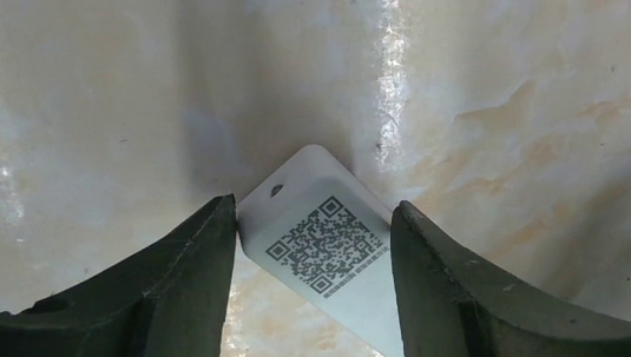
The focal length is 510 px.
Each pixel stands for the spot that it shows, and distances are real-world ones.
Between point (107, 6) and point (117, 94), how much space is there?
0.075ft

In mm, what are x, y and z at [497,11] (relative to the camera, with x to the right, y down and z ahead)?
(54, -49, 148)

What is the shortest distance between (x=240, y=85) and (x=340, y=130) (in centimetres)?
3.4

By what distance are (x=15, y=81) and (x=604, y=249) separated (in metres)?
0.22

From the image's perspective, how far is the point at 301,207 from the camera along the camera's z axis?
140mm

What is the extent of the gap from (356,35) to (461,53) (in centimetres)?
3.4

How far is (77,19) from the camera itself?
12.1cm

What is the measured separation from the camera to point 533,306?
0.253 ft

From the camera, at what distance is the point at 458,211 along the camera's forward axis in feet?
0.60

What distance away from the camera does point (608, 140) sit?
18.4 centimetres

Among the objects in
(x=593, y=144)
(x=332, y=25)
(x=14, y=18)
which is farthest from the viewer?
(x=593, y=144)

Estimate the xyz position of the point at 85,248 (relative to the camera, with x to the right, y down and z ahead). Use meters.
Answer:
(-0.069, 0.021, 0.152)

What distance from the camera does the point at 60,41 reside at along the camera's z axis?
12.3cm

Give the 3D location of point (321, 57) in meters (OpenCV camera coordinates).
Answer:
(0.002, -0.034, 0.142)

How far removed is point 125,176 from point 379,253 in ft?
0.25

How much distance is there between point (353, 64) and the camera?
0.14m

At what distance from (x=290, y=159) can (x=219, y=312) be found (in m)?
0.05

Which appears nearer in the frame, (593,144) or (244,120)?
(244,120)

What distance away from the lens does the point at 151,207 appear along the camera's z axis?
151mm

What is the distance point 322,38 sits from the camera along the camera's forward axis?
0.455 feet

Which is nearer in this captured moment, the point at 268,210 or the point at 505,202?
the point at 268,210

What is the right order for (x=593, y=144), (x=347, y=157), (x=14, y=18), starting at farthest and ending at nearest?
(x=593, y=144) → (x=347, y=157) → (x=14, y=18)

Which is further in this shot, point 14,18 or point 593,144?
point 593,144
